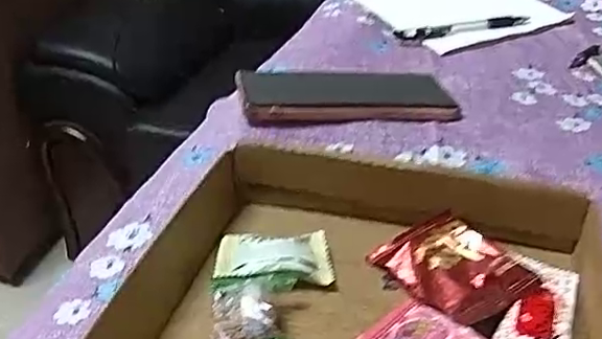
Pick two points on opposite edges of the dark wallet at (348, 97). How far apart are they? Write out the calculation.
True span ≈ 15.7 cm
Edge pixels: (241, 97), (452, 97)
Span in the image = 452 - 241 = 211 px
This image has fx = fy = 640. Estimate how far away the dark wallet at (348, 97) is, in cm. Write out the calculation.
Distance from the camera = focal length * true span / span in the image = 640 * 15.7 / 211 = 47.6 cm
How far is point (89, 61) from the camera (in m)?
1.243
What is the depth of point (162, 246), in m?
0.302
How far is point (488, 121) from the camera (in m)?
0.453
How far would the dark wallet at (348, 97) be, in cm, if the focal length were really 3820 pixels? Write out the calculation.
Distance from the camera = focal length * true span / span in the image = 3820 * 15.7 / 211 = 284.2 cm
